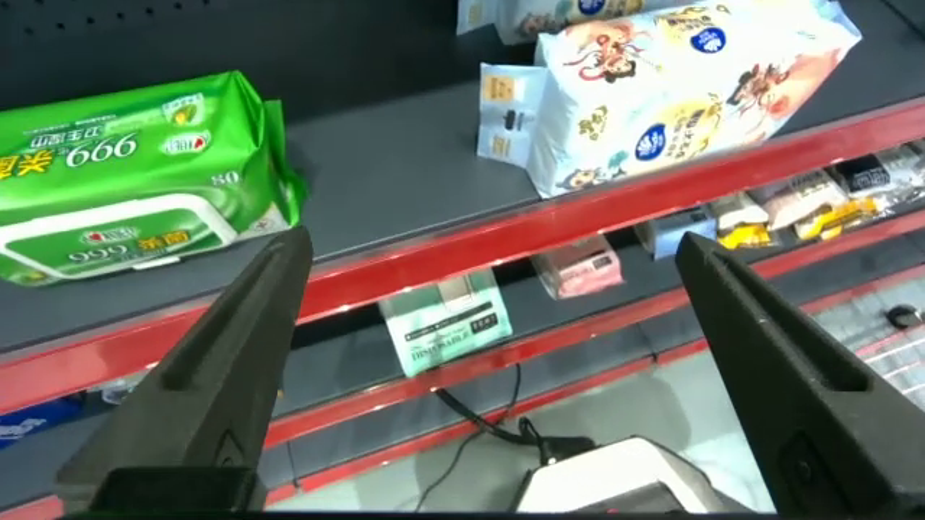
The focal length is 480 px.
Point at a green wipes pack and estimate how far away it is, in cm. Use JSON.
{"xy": [130, 181], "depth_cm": 26.0}
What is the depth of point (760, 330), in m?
0.09
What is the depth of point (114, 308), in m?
0.34
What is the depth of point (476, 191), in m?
0.38
